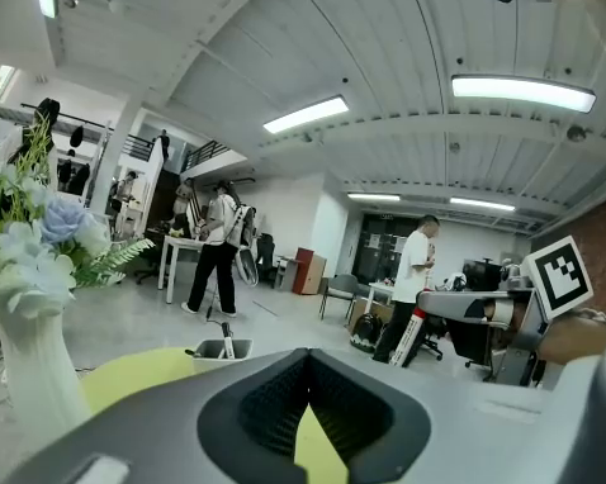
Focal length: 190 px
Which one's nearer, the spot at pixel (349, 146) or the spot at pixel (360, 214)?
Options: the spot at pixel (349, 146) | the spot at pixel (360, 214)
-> the spot at pixel (349, 146)
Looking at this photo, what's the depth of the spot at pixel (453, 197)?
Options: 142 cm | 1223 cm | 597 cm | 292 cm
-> 292 cm
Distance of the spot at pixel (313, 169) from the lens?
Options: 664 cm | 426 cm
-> 426 cm
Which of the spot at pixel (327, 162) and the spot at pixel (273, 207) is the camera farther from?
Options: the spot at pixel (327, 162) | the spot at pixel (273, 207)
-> the spot at pixel (273, 207)
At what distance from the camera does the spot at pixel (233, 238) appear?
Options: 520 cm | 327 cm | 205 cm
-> 205 cm
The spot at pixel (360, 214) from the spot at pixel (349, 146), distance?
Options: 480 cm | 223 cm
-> 223 cm
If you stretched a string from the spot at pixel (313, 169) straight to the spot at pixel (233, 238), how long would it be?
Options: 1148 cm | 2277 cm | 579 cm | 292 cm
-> 292 cm
